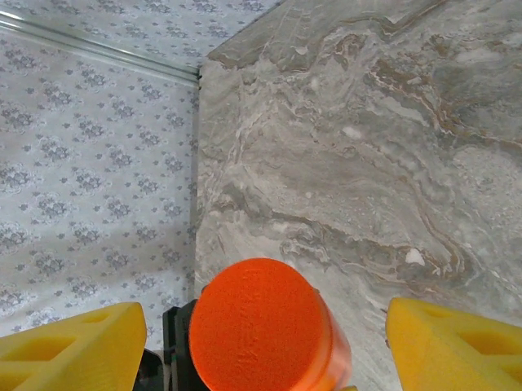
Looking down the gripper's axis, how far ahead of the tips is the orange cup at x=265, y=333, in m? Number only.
0.007
